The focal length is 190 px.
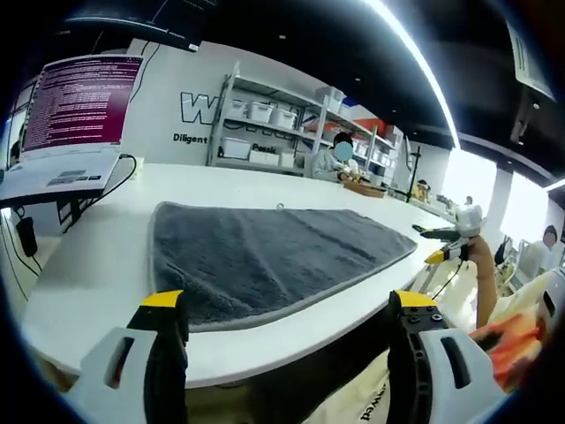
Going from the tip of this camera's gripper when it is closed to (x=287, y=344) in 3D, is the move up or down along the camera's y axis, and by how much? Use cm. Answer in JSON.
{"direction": "down", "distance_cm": 8.4}

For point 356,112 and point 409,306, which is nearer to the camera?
point 409,306

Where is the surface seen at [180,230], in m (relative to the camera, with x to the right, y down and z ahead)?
(-0.188, 0.034, 0.295)

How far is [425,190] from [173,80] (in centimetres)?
532.6

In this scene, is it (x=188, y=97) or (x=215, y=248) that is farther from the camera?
(x=188, y=97)

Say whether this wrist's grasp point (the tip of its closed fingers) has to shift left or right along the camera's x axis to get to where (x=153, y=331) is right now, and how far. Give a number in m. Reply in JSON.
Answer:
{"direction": "left", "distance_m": 0.060}

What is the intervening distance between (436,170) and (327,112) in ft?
13.281

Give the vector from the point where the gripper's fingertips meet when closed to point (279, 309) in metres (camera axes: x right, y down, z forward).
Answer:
(-0.005, 0.062, 0.070)

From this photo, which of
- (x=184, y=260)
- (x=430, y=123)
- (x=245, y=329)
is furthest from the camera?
(x=430, y=123)

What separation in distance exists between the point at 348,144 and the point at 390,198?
0.725 meters

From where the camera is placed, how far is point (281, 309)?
0.195m

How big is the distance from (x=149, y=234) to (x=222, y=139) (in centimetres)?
239.1

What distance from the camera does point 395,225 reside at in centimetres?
71.2

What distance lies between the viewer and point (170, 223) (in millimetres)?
304

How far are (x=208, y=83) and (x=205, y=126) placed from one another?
684 millimetres

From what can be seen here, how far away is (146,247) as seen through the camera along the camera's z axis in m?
0.237

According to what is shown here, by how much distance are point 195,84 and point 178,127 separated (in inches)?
27.00

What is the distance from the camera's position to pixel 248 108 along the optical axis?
214.5 centimetres

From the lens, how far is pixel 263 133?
286.0 cm

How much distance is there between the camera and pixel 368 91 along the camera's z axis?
121.47 inches

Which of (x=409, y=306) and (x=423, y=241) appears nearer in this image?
(x=409, y=306)

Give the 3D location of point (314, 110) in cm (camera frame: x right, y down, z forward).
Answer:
(51.0, -180.3, 298.0)

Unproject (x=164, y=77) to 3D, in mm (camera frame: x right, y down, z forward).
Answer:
(-1667, -1845, 1652)

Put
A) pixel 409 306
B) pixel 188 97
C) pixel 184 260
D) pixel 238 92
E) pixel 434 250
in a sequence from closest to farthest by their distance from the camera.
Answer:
pixel 409 306 → pixel 184 260 → pixel 434 250 → pixel 188 97 → pixel 238 92

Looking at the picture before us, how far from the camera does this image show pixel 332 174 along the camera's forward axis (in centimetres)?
174.6

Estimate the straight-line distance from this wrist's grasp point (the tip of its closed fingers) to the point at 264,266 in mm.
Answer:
150

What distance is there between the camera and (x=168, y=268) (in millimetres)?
183
